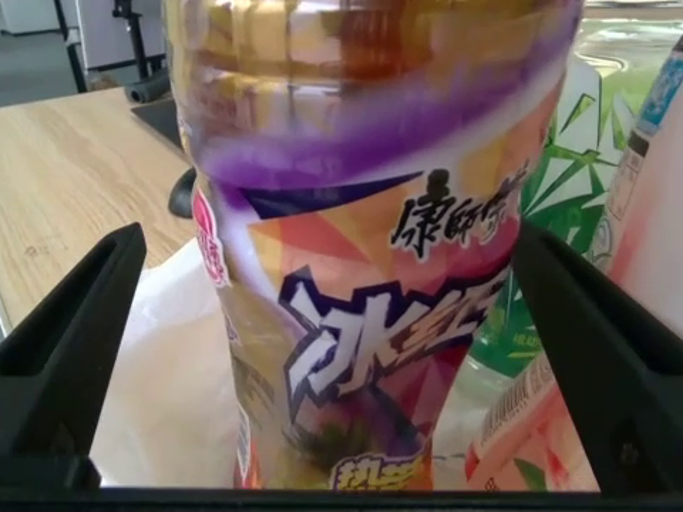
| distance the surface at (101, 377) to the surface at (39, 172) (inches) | 17 |
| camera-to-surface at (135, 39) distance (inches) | 36 |
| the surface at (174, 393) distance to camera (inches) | 6 |
